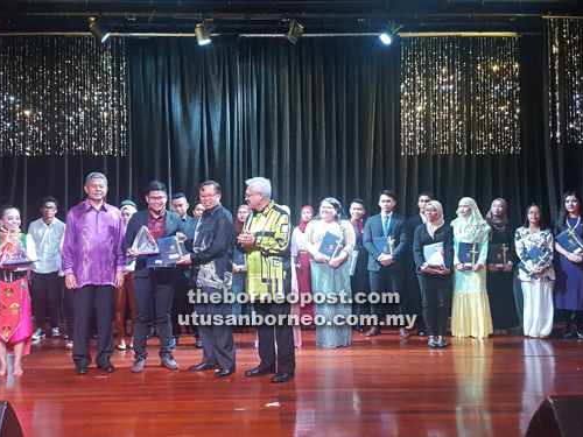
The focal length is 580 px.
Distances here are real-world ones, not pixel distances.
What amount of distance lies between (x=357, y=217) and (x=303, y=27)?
2.56m

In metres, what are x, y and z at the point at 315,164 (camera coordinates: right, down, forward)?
(0.33, -0.73, 7.89)

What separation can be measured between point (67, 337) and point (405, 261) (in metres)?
3.86

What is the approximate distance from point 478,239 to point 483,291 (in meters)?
0.58

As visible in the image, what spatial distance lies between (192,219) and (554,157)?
16.4 ft

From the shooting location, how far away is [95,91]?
7651mm

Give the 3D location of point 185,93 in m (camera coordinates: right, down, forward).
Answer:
(-1.41, -1.67, 7.73)

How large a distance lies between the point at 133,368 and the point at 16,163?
4310 mm

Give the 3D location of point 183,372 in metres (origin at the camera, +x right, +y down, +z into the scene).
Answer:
(-0.85, 1.22, 4.59)

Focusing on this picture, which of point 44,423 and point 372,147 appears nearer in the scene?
point 44,423

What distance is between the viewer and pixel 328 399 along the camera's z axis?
12.2ft

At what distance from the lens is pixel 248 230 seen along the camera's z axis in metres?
4.29

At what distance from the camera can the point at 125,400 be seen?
3.73m

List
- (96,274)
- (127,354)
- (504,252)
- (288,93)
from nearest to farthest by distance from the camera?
(96,274) < (127,354) < (504,252) < (288,93)

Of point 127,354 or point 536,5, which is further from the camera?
point 536,5

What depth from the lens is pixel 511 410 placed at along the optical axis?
3.41 metres

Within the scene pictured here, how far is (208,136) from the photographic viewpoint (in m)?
7.79

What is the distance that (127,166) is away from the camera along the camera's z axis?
7.76 meters

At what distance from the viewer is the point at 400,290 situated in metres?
6.58

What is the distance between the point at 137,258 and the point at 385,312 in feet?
11.3

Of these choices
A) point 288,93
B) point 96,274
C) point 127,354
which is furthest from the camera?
point 288,93

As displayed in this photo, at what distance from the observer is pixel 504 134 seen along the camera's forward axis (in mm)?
7862

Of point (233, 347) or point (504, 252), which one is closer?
point (233, 347)
